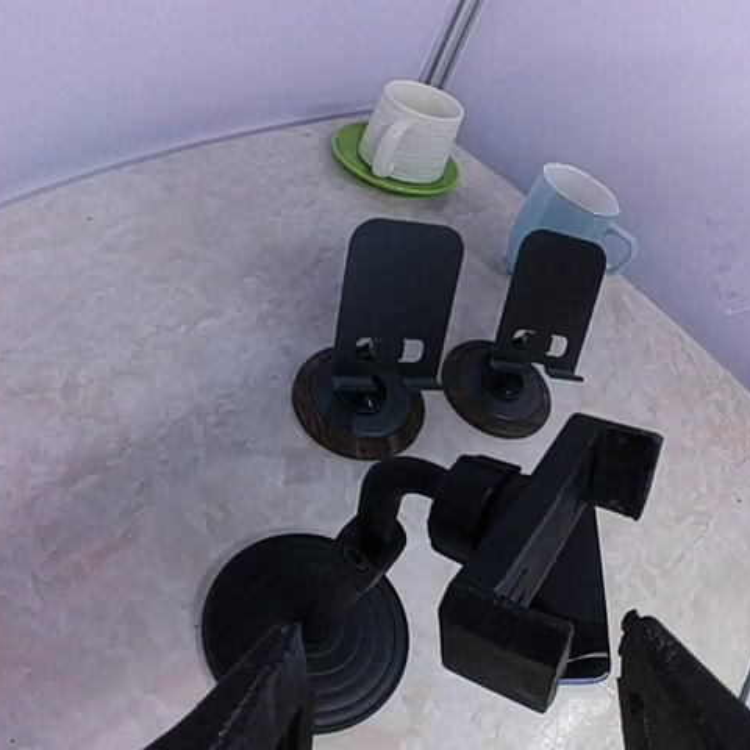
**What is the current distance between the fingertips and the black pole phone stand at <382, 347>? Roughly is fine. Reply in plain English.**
Distance is 0.24 metres.

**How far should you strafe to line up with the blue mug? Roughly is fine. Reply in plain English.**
0.10 metres right.

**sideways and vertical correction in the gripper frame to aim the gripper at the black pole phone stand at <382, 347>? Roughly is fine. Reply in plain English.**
Move the gripper 0.04 metres left and 0.04 metres down.

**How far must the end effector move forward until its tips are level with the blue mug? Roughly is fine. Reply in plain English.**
0.42 metres or so.

